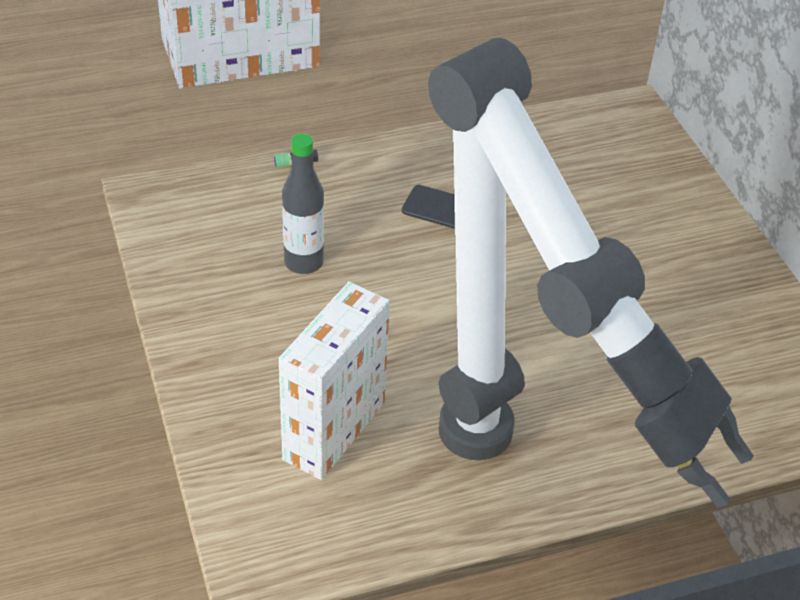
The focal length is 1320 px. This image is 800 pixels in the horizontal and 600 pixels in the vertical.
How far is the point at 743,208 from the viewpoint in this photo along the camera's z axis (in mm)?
2115

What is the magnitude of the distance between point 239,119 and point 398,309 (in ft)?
4.629

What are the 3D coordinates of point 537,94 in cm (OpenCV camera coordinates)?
(34.7, -51.9, 332.4)

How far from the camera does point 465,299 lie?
1579mm

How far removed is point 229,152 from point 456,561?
66.92 inches

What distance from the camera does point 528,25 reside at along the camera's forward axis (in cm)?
353.9

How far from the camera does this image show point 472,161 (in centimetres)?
144.4

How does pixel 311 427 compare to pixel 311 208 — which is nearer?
pixel 311 427

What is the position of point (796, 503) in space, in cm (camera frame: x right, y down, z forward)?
(64.4, 33.1, 214.0)

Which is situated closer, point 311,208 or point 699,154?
point 311,208

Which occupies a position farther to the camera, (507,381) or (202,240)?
(202,240)

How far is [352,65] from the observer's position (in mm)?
3378

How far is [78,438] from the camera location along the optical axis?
2502mm

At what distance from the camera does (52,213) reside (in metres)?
2.940

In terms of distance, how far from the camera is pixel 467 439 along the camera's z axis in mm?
1716

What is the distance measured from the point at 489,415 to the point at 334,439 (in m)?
0.202

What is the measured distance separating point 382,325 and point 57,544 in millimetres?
972
